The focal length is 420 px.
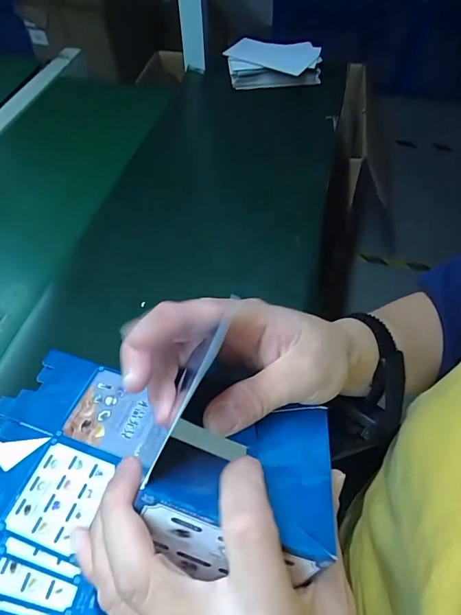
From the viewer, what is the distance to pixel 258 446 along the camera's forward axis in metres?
0.202

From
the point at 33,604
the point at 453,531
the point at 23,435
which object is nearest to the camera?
the point at 453,531

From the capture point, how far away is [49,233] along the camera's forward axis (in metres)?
1.103

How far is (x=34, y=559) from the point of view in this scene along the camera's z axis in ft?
1.059

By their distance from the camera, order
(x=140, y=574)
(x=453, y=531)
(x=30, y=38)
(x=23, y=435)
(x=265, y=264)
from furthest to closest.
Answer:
(x=30, y=38), (x=265, y=264), (x=23, y=435), (x=453, y=531), (x=140, y=574)

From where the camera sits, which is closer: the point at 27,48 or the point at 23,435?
the point at 23,435

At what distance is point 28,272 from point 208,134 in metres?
0.641

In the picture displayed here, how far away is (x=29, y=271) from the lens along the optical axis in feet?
3.682

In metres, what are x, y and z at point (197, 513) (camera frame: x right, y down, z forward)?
(-0.012, 0.077, 0.156)

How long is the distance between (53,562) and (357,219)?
1.349 m

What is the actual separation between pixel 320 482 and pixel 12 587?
274 mm

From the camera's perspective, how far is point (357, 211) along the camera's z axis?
1.420m

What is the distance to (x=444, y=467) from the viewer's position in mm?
223

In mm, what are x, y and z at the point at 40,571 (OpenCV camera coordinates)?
(-146, 202, 319)

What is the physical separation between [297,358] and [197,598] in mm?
108

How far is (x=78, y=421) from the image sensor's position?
0.387 metres

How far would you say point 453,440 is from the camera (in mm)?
225

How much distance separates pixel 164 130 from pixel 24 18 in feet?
4.535

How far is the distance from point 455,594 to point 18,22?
2.202 metres

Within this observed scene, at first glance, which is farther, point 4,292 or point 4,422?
point 4,292

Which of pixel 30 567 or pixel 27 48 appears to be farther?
pixel 27 48

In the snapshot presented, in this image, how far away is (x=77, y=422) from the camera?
386mm

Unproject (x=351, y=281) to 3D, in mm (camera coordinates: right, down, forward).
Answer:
(400, -87, 1378)
